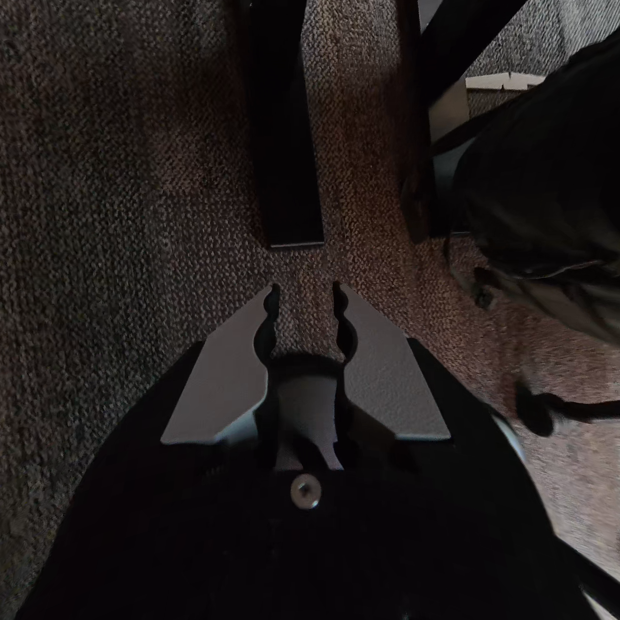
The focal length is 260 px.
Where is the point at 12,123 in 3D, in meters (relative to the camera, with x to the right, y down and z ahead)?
(-0.352, -0.220, 0.308)

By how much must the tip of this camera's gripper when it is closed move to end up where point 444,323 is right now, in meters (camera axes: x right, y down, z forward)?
(0.223, 0.036, 0.276)

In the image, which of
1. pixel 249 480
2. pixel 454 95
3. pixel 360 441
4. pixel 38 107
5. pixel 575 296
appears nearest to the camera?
pixel 249 480

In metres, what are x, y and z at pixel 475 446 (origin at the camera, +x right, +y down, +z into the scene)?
(0.039, 0.032, 0.062)

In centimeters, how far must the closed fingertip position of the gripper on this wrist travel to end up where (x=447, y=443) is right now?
10.7

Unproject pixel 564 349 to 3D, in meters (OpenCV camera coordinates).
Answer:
(0.470, 0.073, 0.481)

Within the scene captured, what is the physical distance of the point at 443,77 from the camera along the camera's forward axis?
0.400 m

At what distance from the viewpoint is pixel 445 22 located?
36.4 cm

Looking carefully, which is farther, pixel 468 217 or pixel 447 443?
pixel 468 217

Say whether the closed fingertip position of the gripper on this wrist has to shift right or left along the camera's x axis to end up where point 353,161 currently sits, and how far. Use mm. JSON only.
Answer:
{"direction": "right", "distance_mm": 69}

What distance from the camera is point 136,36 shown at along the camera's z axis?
0.337m

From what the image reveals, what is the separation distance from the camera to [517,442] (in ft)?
1.384

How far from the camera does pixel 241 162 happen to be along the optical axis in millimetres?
364

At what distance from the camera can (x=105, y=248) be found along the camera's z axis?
0.327 meters

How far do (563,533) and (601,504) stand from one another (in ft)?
0.336

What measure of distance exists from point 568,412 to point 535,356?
0.104m

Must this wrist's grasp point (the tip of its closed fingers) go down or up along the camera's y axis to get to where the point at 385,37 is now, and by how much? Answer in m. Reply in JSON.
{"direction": "up", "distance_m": 0.421}

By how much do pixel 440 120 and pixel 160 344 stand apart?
525 mm

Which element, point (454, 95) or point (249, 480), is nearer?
point (249, 480)

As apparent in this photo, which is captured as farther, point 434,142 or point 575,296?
point 434,142

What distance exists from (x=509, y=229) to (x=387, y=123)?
12.58 inches

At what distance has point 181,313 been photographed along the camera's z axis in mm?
345

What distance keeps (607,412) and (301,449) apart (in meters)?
0.434

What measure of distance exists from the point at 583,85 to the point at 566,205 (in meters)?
0.064

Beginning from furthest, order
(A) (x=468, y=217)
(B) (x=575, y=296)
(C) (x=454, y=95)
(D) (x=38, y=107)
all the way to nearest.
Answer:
(C) (x=454, y=95) > (D) (x=38, y=107) > (A) (x=468, y=217) > (B) (x=575, y=296)

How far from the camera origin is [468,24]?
0.332 m

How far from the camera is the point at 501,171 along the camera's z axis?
0.634 ft
